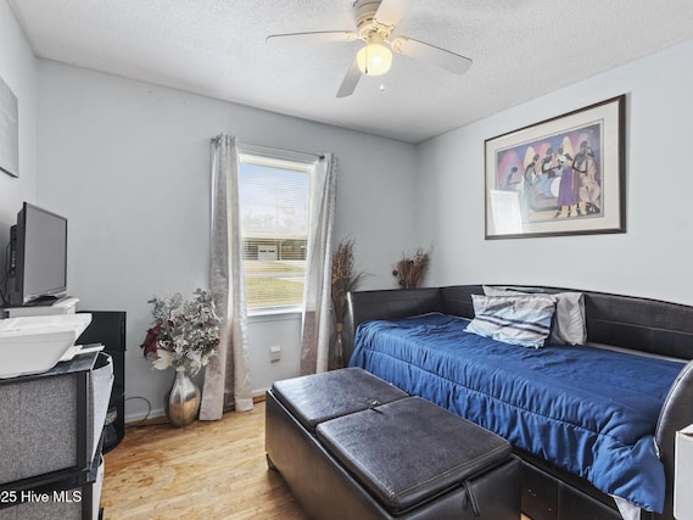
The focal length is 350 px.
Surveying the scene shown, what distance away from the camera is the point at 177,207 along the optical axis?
2776mm

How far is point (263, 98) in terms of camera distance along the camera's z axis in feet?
9.37

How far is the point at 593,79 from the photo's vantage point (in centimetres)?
235

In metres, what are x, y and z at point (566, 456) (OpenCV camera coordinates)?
(0.92, 0.82, 1.40)

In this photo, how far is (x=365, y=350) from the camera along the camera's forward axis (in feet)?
9.32

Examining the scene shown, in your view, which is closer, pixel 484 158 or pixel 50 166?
pixel 50 166

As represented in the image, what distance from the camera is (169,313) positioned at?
251 centimetres

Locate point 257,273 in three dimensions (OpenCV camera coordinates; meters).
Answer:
(-0.79, 0.12, 3.15)

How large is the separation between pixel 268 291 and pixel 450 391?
6.03 ft

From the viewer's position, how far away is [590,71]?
7.51 feet

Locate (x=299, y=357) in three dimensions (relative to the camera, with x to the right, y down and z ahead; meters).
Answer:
(-0.44, 0.92, 3.28)

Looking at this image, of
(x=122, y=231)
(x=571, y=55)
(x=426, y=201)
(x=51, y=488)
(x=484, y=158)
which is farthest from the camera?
(x=426, y=201)

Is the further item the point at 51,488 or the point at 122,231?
the point at 122,231

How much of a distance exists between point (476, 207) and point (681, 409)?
7.77 ft

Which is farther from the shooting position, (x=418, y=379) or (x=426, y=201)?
(x=426, y=201)

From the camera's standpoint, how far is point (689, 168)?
1.92m

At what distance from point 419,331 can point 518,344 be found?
0.71m

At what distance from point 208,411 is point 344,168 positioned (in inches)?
97.2

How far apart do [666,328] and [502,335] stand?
0.91m

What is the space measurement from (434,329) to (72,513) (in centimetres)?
227

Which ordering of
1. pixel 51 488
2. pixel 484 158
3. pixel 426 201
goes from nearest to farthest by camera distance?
pixel 51 488
pixel 484 158
pixel 426 201

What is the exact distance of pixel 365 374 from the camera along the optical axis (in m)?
2.17

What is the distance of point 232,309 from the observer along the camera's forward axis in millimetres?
2854
